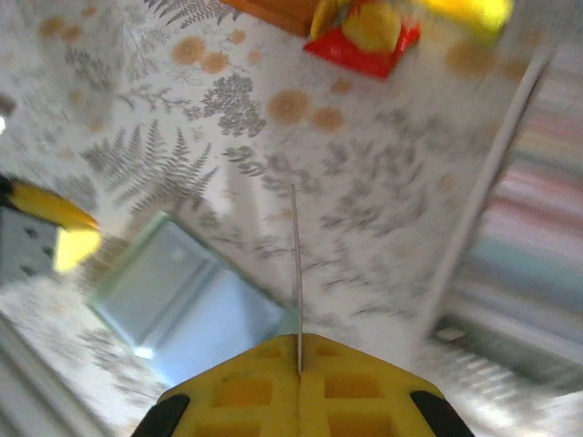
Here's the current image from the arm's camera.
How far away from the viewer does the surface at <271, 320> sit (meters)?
0.267 m

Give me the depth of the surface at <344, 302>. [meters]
0.271 m

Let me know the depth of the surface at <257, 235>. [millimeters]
303 mm

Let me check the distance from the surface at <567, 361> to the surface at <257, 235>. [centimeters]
22.0 cm

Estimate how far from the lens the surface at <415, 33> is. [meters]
0.324 m

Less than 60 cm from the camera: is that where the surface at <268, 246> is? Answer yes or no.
yes

